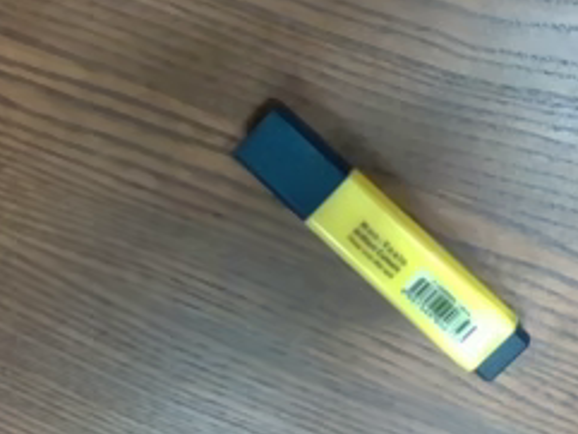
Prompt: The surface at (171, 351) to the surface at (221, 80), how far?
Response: Approximately 10.0 centimetres.

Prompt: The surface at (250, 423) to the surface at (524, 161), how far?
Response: Approximately 13.6 centimetres.

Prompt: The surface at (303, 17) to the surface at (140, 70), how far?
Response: Approximately 6.0 centimetres.

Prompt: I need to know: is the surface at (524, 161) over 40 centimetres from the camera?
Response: No.

